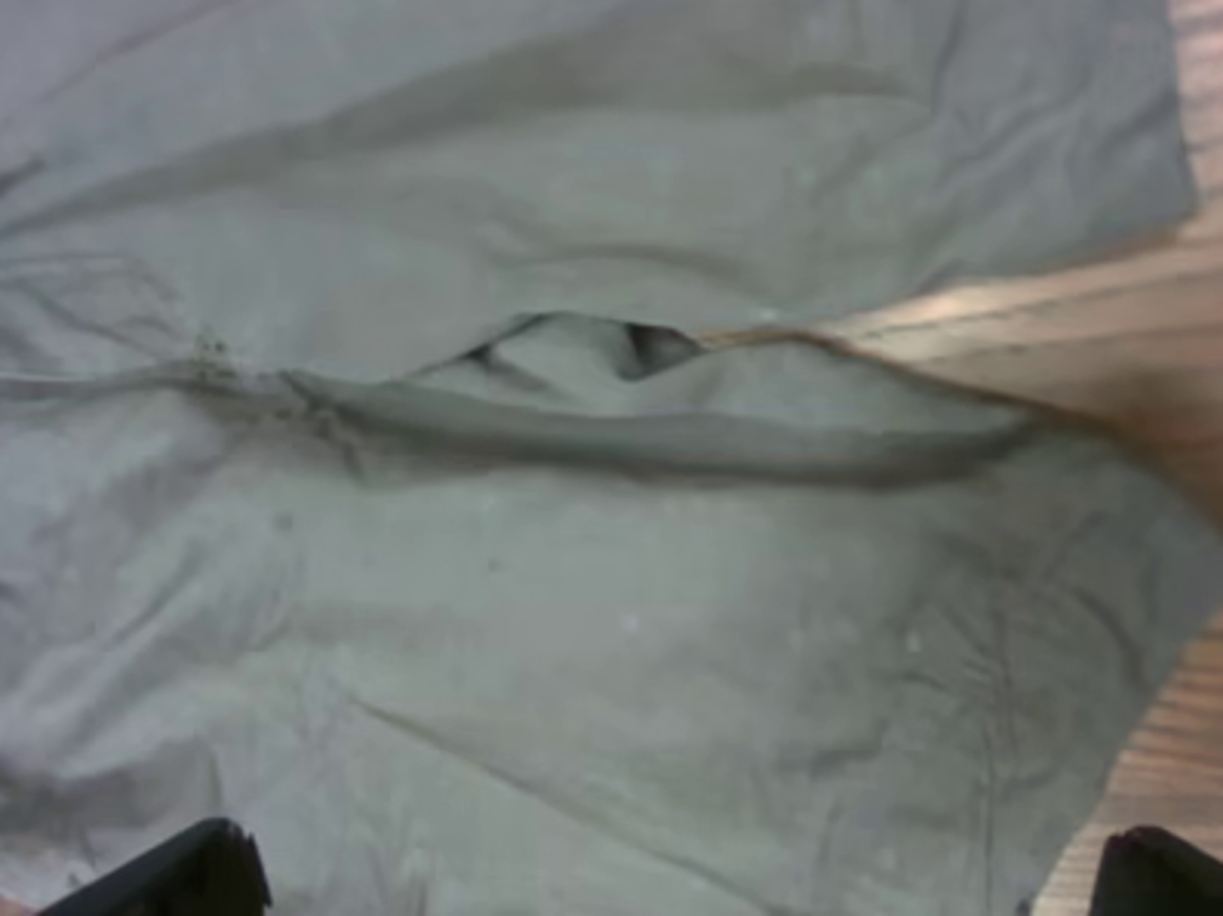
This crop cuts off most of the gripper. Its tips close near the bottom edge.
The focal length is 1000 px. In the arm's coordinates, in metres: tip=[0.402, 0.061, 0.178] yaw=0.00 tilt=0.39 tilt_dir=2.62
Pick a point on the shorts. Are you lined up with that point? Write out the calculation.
Shorts: at (563, 579)
Where the gripper would land: (917, 489)
Gap right in the picture ~ -0.106 m
Gap up in the picture ~ -0.037 m
Picture right, in the arm's axes = (cos(yaw), sin(yaw)) = (cos(0.00), sin(0.00)) = (1.000, 0.000)
Picture up, in the arm's axes = (-sin(yaw), cos(yaw)) = (0.000, 1.000)
Move = gap right * picture right + gap up * picture up = -0.106 * (1.000, 0.000) + (-0.037) * (0.000, 1.000) = (-0.106, -0.037) m
Target = tip + move = (0.402, 0.061) + (-0.106, -0.037) = (0.296, 0.024) m
Length of the move = sqrt((-0.106)**2 + (-0.037)**2) = 0.112 m
Lined up (within 0.02 m)? 0.112 >= 0.02, so no
